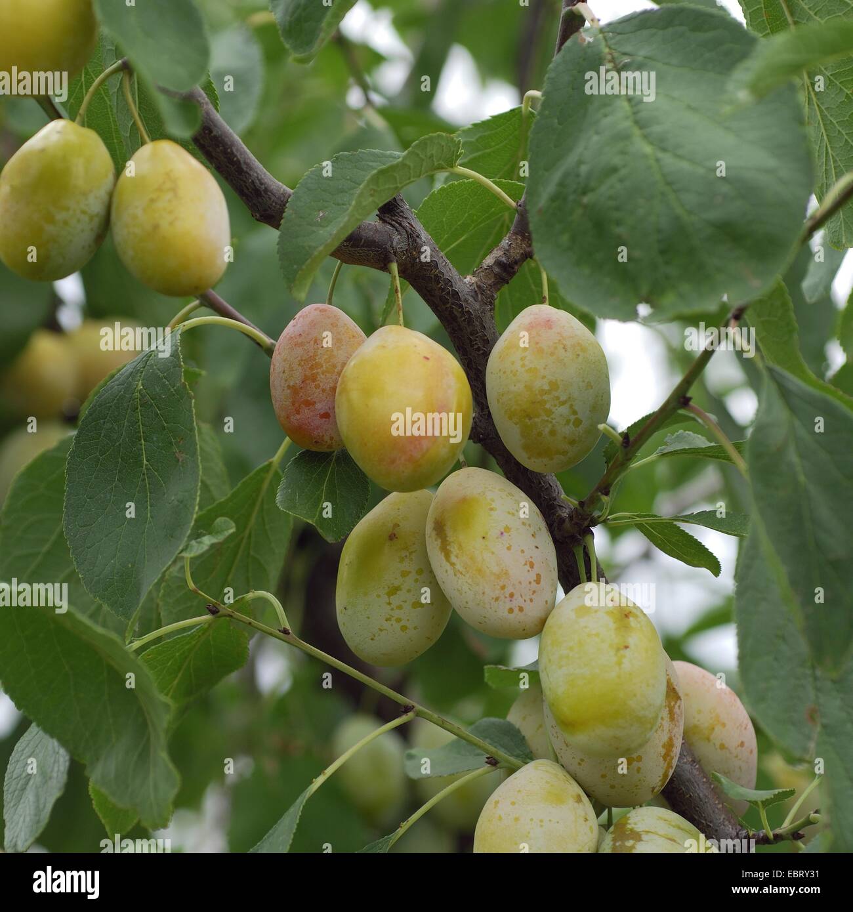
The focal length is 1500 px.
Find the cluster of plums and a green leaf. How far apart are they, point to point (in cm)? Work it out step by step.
Cluster of plums: at (502, 577), depth ≈ 38.9 cm
Green leaf: at (664, 170), depth ≈ 35.1 cm
Gap in the image plane ≈ 10.5 cm
Depth gap = 38.9 - 35.1 = 3.8 cm
Distance = sqrt(gap in the image plane^2 + depth gap^2) = sqrt(10.5^2 + 3.8^2) = 11.2 cm
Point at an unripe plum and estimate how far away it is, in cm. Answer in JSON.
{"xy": [603, 671], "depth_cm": 37.0}
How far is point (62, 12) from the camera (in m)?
0.360
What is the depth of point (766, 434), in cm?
35.3
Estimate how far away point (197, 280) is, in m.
0.380
